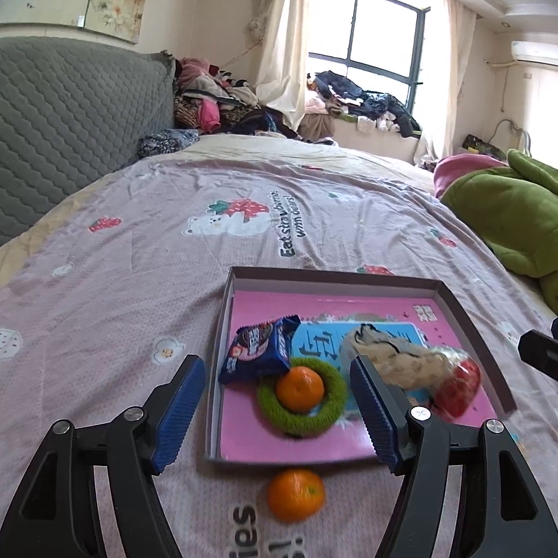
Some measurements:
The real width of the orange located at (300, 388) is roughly 4 cm.
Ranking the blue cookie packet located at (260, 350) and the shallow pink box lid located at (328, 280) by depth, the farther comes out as the shallow pink box lid.
